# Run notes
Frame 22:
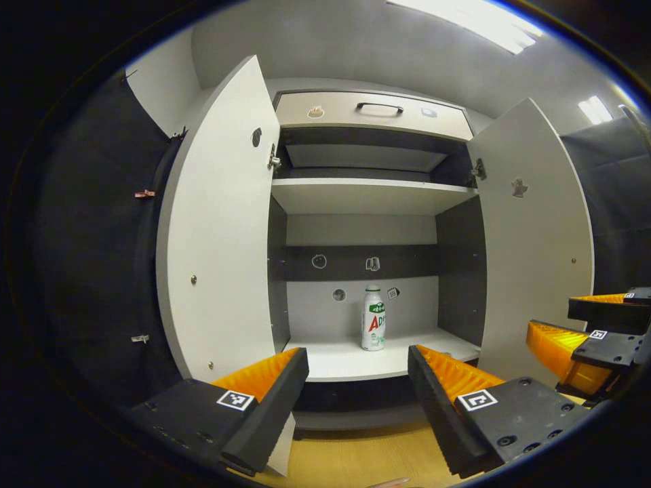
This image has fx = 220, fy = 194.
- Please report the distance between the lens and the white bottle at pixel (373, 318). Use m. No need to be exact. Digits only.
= 0.52
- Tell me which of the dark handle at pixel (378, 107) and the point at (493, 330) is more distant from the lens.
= dark handle at pixel (378, 107)
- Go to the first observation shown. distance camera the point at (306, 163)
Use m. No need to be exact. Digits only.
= 0.65
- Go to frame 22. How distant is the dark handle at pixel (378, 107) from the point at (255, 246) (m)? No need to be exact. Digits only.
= 0.47
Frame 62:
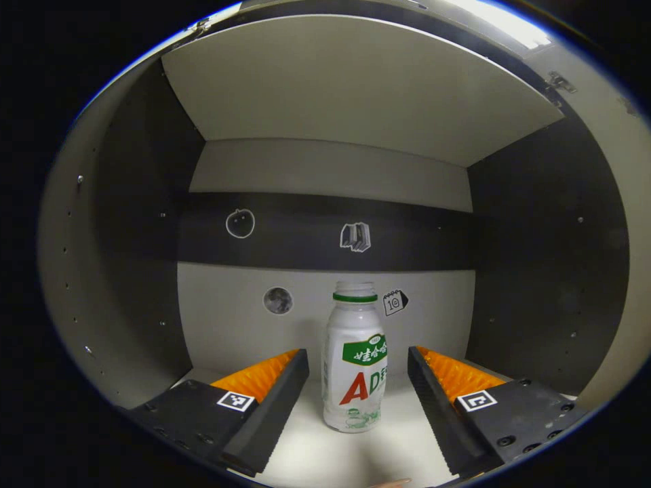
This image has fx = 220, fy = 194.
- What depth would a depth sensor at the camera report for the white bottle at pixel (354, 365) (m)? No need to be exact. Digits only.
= 0.16
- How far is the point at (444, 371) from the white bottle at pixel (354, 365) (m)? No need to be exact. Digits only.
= 0.09
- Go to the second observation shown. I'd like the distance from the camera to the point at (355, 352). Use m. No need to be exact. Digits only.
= 0.16
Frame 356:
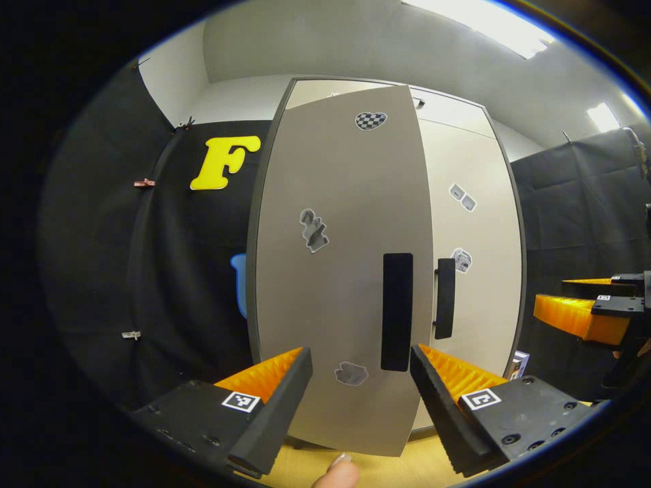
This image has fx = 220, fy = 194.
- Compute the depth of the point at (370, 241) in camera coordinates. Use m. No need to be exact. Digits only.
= 0.23
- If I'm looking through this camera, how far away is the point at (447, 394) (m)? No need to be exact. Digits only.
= 0.07
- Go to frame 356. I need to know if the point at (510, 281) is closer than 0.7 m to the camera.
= Yes
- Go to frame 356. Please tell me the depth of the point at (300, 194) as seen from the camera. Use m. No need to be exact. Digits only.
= 0.28
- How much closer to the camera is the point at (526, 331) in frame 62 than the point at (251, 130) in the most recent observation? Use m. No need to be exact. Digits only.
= 0.74
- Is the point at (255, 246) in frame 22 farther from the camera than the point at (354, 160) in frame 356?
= Yes
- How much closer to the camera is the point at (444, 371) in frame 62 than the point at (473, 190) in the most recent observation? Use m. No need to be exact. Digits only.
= 0.24
